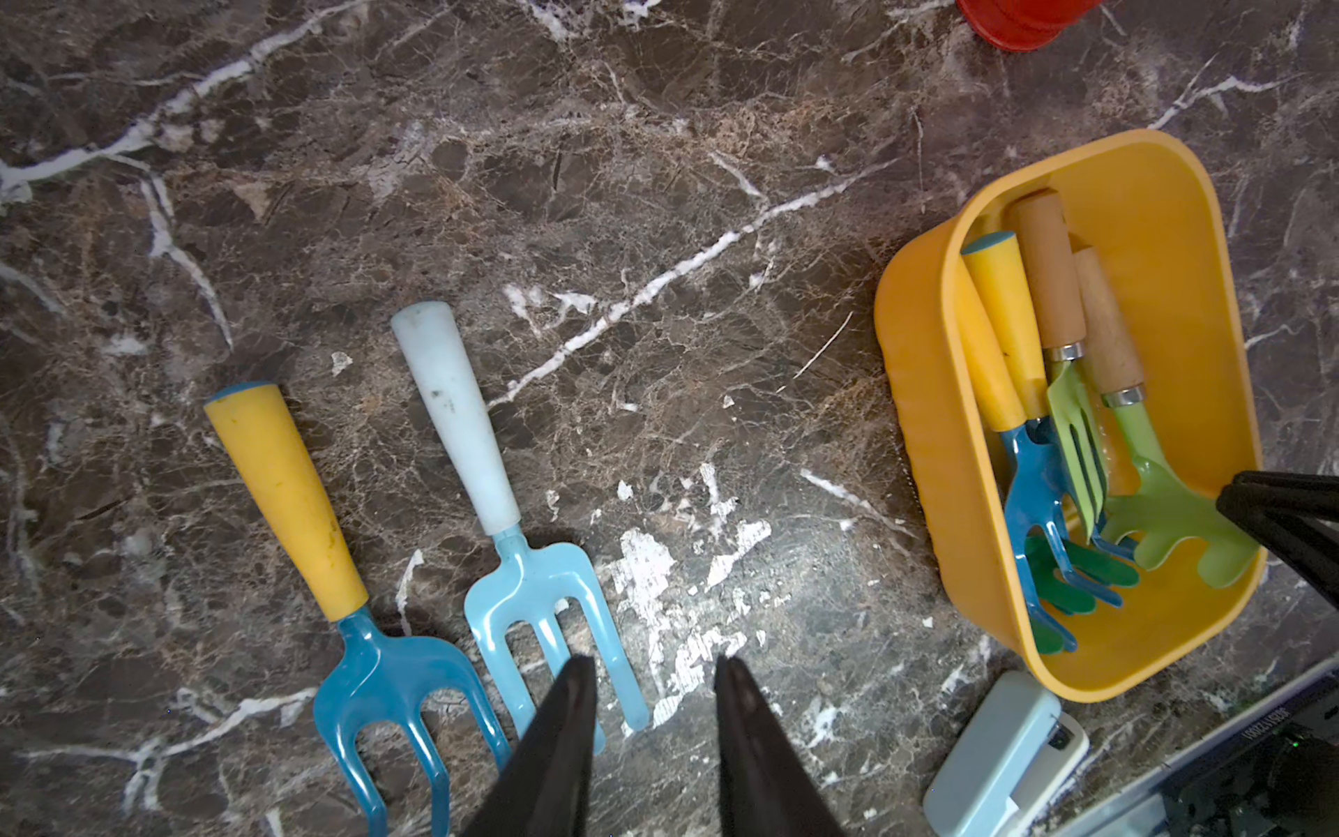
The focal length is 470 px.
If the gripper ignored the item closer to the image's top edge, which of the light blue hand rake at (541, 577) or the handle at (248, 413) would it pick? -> The light blue hand rake
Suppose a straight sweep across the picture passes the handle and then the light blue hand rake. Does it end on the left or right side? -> Right
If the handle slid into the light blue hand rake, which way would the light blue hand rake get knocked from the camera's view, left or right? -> Right
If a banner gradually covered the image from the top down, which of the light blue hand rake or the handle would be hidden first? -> The handle
